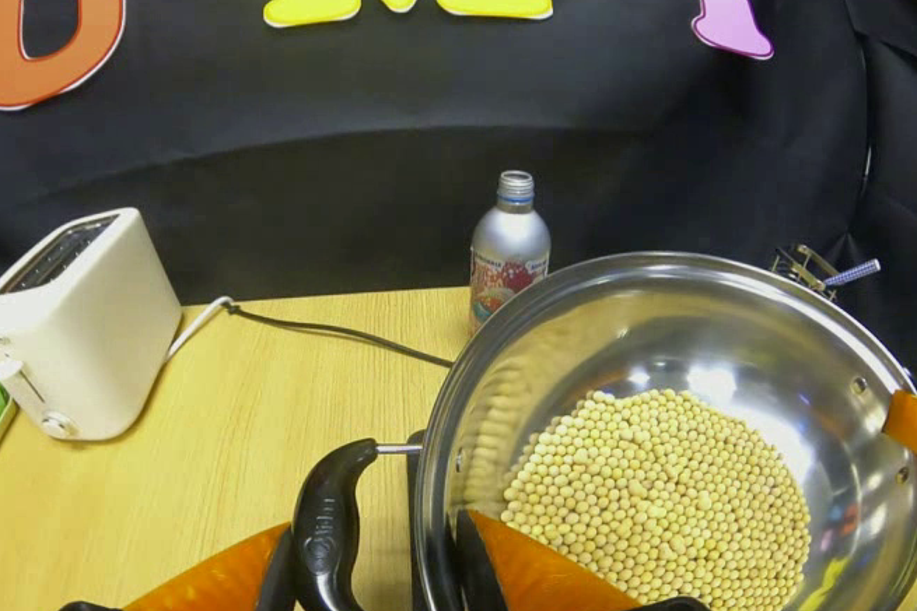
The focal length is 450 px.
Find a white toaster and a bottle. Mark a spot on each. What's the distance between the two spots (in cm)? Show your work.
White toaster: pixel (81, 320), depth ~ 29.0 cm
Bottle: pixel (510, 245), depth ~ 30.2 cm
Gap in the image plane ~ 33.2 cm
Depth gap = 30.2 - 29.0 = 1.2 cm
Distance = sqrt(gap in the image plane**2 + depth gap**2) = sqrt(33.2**2 + 1.2**2) = 33.2 cm
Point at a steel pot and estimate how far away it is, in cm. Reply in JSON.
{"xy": [704, 333], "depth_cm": 20.9}
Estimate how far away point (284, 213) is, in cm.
53.1
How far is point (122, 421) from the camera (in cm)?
33.4
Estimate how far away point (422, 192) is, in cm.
52.7
